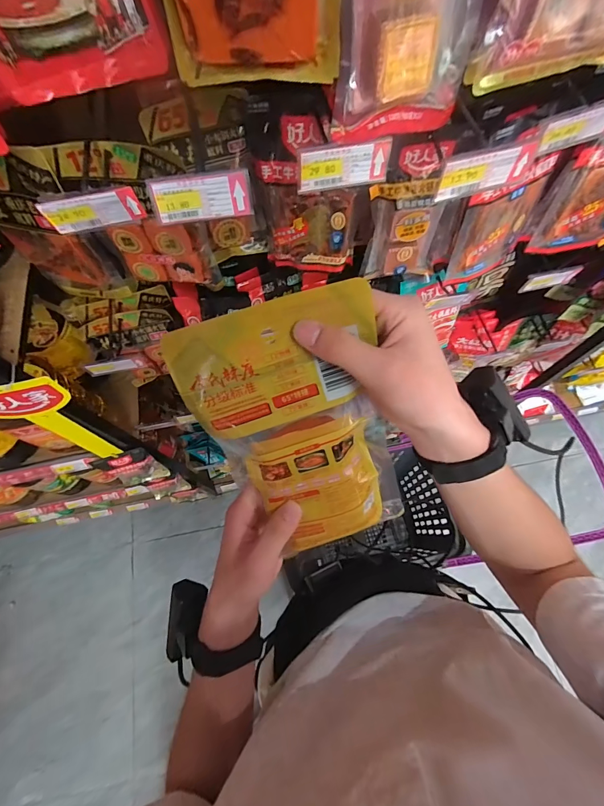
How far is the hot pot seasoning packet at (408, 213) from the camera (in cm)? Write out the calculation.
Endpoints: (416, 136), (394, 274)
Actual size ≈ 21.1 cm
Size in pixels = sqrt((416 - 394)^2 + (274 - 136)^2) = 140 px
Focal length ≈ 350 px
Distance from the camera = focal length * actual size / size in pixels = 350 * 21.1 / 140 = 52.8 cm
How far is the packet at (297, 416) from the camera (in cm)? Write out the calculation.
Endpoints: (258, 304), (334, 542)
Actual size ≈ 19.1 cm
Size in pixels = sqrt((334 - 258)^2 + (542 - 304)^2) = 250 px
Distance from the camera = focal length * actual size / size in pixels = 350 * 19.1 / 250 = 26.7 cm
